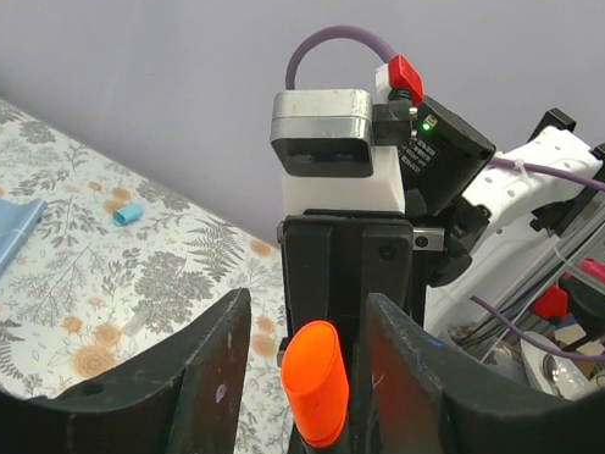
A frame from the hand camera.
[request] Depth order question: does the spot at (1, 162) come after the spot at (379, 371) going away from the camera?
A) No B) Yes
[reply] B
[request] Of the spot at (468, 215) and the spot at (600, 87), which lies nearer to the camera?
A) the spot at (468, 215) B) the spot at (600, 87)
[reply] A
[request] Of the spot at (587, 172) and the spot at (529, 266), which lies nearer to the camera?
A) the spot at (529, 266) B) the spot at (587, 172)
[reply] B
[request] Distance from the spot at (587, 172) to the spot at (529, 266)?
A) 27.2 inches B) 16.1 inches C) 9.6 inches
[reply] B
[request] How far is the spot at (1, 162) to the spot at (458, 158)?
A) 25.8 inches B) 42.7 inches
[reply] A
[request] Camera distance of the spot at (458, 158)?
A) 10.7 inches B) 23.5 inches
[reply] A
